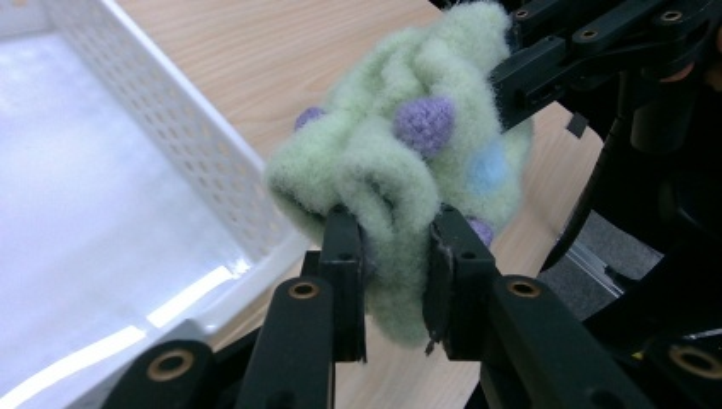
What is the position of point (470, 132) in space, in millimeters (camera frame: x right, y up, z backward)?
(33, 22, -111)

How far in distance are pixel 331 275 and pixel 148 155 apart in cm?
23.2

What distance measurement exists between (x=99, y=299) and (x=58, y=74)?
17.4 cm

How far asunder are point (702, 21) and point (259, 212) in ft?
0.637

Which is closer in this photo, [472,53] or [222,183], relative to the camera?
[472,53]

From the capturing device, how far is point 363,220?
8.6cm

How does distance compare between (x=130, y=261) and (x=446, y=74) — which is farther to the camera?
(x=130, y=261)

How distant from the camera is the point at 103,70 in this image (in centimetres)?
25.4

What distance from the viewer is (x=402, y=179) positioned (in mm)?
80

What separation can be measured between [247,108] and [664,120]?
278 millimetres

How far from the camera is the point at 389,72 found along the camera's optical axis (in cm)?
10.3

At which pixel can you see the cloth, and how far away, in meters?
(401, 161), 0.080 meters

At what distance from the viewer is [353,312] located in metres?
0.072

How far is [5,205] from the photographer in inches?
8.19

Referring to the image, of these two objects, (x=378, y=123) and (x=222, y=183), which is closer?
(x=378, y=123)

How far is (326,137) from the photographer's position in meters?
0.091

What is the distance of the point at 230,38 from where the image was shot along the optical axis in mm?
340

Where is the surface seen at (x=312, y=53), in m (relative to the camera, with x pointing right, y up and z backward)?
(-0.048, 0.150, -0.366)
